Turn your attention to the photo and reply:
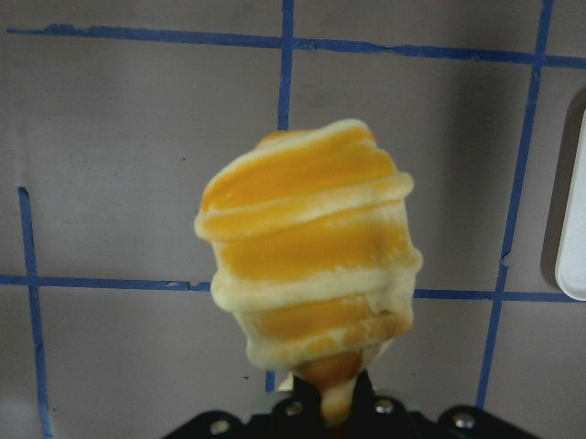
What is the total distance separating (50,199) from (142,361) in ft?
0.632

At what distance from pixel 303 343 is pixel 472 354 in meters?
0.419

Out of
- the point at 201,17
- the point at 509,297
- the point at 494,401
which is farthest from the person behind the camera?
the point at 494,401

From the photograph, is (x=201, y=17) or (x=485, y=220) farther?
(x=485, y=220)

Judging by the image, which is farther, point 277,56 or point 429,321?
point 429,321

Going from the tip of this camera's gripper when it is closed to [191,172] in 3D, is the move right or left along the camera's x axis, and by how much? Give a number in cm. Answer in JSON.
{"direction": "left", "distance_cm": 11.2}

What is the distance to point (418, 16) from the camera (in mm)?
387

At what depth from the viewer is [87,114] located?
39.5 cm

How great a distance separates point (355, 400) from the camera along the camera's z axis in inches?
4.77

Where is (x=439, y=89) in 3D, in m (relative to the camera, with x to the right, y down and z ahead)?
(0.137, -0.124, 0.404)

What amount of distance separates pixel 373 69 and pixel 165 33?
19.2cm

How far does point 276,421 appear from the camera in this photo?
4.27 inches

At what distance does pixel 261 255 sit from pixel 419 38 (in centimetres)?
34.9

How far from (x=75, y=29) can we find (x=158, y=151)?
0.414ft

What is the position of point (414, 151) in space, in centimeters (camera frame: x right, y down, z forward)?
(11.7, -6.7, 41.7)

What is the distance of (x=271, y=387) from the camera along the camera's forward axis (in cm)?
47.0

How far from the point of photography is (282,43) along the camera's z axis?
0.389 meters

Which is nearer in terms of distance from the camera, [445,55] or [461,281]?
[445,55]

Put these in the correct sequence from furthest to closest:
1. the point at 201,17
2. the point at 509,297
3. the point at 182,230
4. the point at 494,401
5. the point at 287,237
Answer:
the point at 494,401 > the point at 509,297 > the point at 182,230 > the point at 201,17 > the point at 287,237

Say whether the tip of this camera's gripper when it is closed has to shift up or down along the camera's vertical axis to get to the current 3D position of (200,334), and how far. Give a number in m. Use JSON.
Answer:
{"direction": "down", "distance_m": 0.065}

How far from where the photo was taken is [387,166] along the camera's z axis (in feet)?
0.409

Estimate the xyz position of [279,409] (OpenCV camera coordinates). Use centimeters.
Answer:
(-0.4, 5.1, 11.3)

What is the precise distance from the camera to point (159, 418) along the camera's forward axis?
1.558 ft

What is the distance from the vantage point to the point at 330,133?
0.413 ft

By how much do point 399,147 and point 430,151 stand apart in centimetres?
3.1

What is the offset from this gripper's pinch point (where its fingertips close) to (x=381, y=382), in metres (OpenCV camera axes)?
(0.085, 0.125, 0.316)

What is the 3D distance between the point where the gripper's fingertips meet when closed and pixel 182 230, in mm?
297
